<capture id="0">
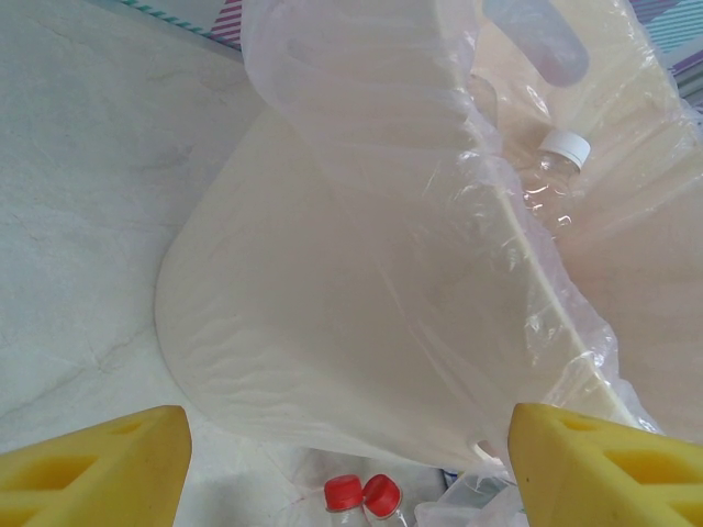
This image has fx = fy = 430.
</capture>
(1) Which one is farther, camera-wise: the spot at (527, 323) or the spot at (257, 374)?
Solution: the spot at (257, 374)
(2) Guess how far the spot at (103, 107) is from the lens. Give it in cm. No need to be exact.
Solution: about 35 cm
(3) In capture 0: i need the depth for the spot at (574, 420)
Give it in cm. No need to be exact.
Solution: about 8 cm
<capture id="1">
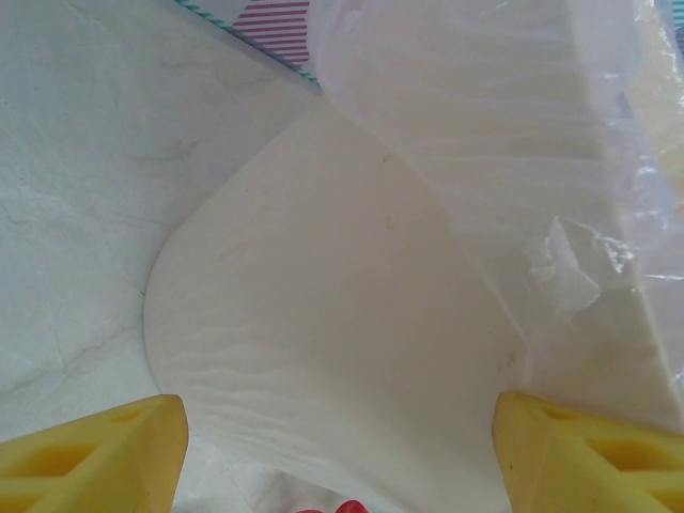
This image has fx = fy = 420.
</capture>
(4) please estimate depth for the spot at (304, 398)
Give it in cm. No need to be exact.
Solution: about 14 cm
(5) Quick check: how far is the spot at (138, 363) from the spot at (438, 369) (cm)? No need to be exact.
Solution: about 25 cm
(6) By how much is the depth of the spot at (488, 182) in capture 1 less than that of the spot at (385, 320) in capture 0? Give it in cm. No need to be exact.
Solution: 5 cm
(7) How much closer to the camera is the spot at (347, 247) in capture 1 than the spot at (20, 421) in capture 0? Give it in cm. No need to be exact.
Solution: 14 cm
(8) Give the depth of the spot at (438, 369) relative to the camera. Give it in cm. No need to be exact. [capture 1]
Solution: about 10 cm
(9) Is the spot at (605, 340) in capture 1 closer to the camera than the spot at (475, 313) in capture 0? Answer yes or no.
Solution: yes
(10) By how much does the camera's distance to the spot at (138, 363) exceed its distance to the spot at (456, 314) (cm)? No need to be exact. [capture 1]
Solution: about 19 cm
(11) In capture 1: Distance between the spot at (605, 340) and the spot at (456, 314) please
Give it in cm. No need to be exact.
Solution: about 3 cm
